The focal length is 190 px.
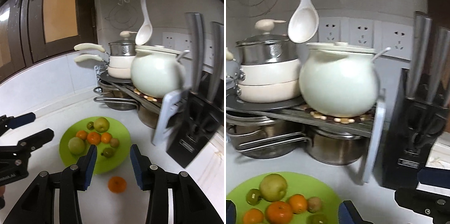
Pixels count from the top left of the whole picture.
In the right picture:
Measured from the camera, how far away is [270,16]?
43.5 cm

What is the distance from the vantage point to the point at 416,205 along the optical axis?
0.433 ft

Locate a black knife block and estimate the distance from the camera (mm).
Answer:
[413, 136], 331 mm

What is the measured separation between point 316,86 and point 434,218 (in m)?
0.268

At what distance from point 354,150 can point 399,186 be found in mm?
131

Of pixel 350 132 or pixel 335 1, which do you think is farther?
pixel 335 1

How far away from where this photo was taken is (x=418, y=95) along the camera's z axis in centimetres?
29.6

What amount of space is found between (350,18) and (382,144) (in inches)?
14.07

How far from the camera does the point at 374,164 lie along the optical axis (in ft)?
1.483

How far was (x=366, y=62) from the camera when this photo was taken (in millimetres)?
324

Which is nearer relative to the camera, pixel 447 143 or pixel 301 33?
pixel 301 33

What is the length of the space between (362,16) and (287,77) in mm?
259

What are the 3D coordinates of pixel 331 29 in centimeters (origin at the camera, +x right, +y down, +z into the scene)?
(-0.6, -22.6, 48.6)

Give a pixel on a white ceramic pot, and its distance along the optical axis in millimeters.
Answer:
(338,81), 312 millimeters

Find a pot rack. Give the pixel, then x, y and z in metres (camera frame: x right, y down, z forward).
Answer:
(289, 113), at (-0.095, 0.003, 0.368)

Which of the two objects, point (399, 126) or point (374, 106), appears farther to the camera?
point (374, 106)

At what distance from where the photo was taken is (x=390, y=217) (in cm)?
30.7

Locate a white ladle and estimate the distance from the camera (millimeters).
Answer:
(303,22), 389 millimeters

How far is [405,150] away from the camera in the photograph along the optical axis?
352 mm

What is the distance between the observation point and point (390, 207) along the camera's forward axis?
0.329 m

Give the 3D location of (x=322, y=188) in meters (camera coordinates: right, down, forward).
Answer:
(-0.026, 0.142, 0.333)
